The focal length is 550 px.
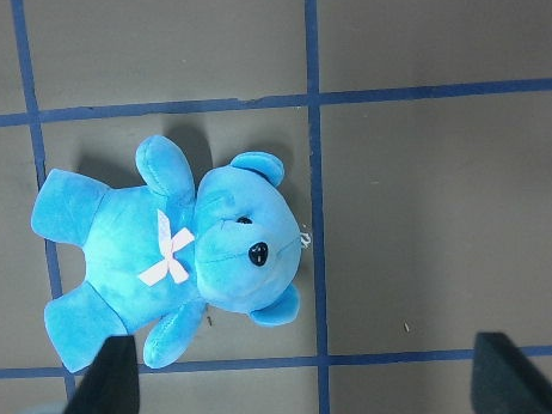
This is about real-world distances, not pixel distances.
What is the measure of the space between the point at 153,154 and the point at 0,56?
0.175 meters

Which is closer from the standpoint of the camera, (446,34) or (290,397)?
(446,34)

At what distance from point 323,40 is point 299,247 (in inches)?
6.74

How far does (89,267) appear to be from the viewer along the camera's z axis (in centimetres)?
42.1

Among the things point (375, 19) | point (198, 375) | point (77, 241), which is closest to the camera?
point (77, 241)

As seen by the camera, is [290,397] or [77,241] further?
[290,397]

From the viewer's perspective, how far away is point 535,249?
48.1 cm

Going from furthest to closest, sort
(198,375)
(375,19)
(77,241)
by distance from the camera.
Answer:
(198,375)
(375,19)
(77,241)

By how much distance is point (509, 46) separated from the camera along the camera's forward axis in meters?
0.459

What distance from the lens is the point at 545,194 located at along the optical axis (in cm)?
47.5

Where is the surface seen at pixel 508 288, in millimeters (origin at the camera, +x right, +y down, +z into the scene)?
(201, 71, 485)

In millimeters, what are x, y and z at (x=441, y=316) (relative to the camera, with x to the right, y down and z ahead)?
(145, 96, 488)

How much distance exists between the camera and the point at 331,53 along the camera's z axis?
0.459 meters

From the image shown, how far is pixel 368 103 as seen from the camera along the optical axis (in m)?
0.465

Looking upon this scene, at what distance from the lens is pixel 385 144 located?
0.469 metres

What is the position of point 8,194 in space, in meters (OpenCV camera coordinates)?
(-0.232, -0.011, 0.473)

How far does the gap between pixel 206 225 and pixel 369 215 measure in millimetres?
148

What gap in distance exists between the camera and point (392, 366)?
19.44 inches

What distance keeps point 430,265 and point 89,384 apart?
403 mm

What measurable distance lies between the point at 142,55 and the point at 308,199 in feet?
0.603

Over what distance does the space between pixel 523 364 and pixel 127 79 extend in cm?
40.6

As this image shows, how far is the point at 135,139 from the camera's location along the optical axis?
466mm

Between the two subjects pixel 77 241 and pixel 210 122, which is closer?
pixel 77 241
